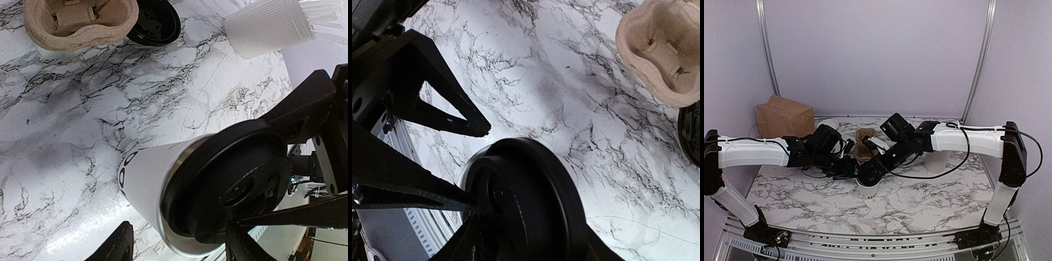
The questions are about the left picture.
Query: how about the point at x=303, y=38, is it farther than 40 centimetres from the camera
Reply YES or NO.
Result: NO.
Query: how about the loose black lid at pixel x=158, y=24, is it farther than 8.6 centimetres from the camera
Reply YES or NO.
Result: YES.
Query: how about the point at x=148, y=79, is it farther than 10 centimetres from the camera
Reply YES or NO.
Result: YES.
Query: how about the point at x=119, y=105, is it farther than 47 centimetres from the camera
Reply YES or NO.
Result: NO.
Query: how about the point at x=256, y=11, is it farther than 10 centimetres from the camera
Reply YES or NO.
Result: YES.
